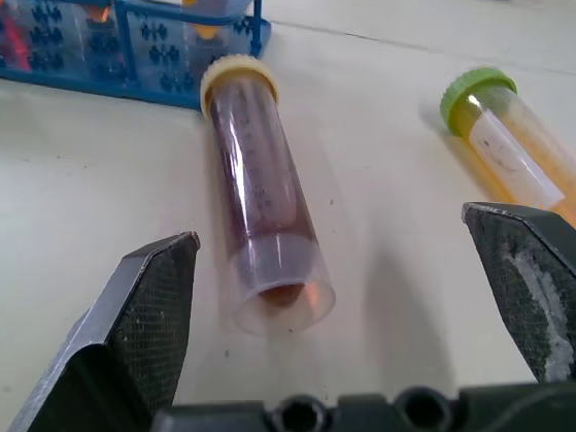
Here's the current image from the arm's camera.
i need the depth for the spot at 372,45 Estimated at 27.9 cm.
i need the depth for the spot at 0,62 Estimated at 18.8 cm.
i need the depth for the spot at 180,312 Estimated at 8.9 cm.
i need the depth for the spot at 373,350 Estimated at 11.5 cm.
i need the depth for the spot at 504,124 Estimated at 17.7 cm.
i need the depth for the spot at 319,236 Estimated at 14.1 cm.
